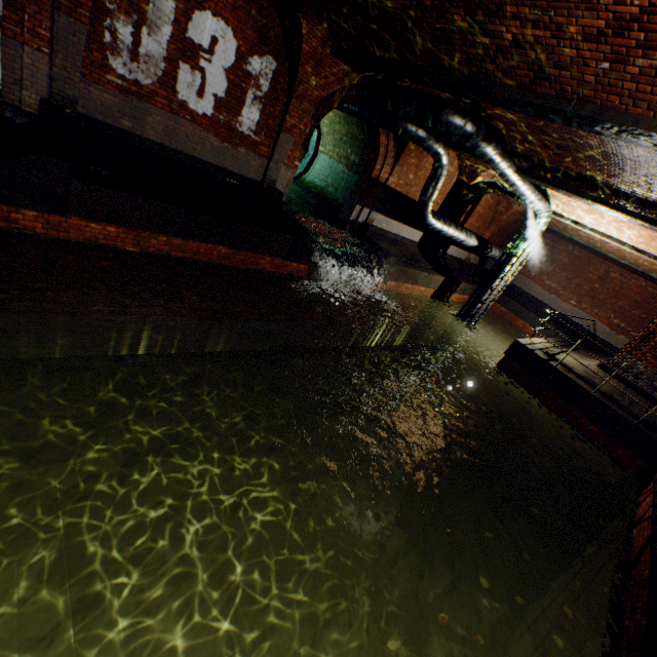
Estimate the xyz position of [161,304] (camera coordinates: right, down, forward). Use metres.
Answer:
(-4.26, -0.62, 8.40)

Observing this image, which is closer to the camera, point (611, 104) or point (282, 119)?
point (611, 104)

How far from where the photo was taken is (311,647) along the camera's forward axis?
20.1ft

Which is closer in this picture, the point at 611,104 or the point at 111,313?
the point at 611,104

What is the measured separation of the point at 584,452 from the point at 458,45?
38.3 ft

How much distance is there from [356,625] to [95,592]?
195 inches

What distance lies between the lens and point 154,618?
5.70 metres

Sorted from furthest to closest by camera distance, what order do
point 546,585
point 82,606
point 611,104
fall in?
point 546,585, point 82,606, point 611,104

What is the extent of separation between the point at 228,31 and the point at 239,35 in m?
0.27

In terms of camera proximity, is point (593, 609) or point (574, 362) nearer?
point (593, 609)

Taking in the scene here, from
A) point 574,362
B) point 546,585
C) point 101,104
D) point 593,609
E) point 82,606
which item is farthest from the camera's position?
point 574,362

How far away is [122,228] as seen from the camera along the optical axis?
6.82 meters

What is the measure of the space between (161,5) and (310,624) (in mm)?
12856

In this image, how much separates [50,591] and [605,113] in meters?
10.8

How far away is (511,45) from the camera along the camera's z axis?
443 cm

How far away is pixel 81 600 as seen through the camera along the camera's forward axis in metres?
5.38

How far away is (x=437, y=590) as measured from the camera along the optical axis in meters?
8.06

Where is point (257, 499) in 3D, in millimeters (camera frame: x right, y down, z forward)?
(-1802, 4317, 8297)

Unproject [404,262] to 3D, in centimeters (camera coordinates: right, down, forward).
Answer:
(335, -290, 1441)

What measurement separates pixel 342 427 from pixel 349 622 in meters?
5.70

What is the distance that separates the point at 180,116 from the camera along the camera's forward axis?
8.04 m

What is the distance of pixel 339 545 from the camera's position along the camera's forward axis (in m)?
8.11

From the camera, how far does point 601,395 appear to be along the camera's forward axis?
10633 mm
